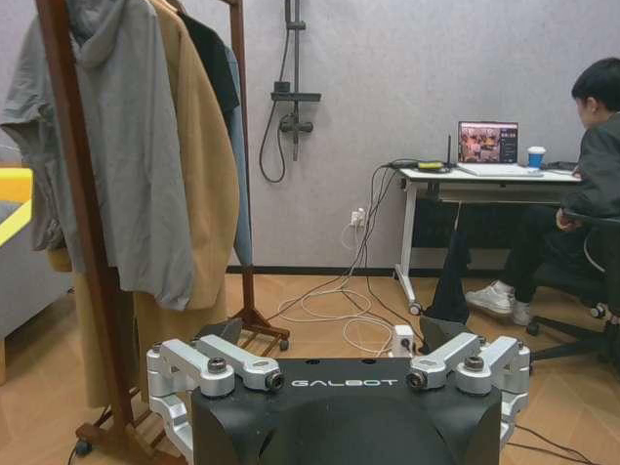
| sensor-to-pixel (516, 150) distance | 2.1 meters. |
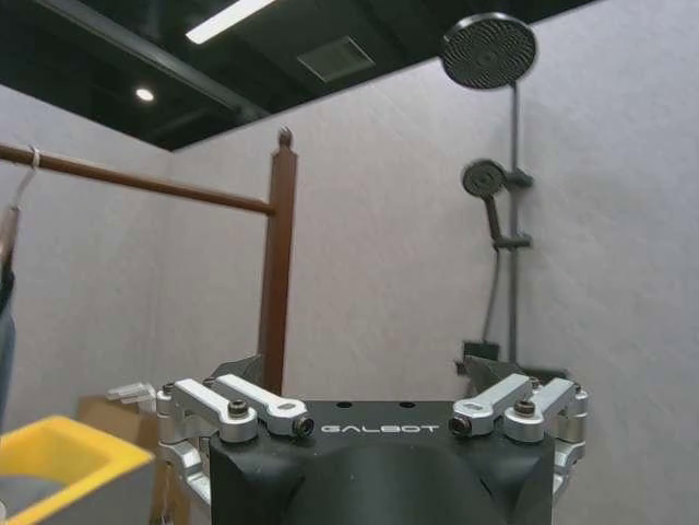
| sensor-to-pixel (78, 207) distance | 2.1 meters. |
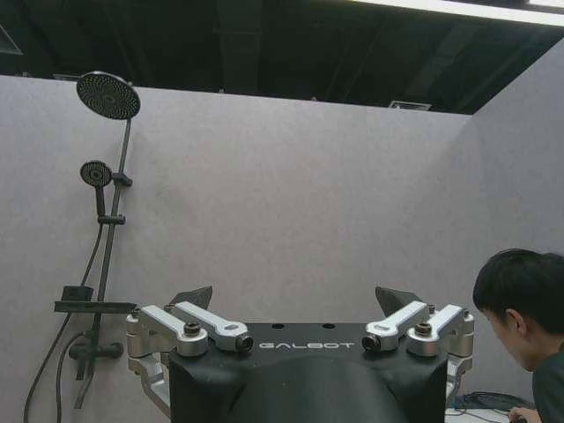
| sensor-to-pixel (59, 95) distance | 1.6 meters. |
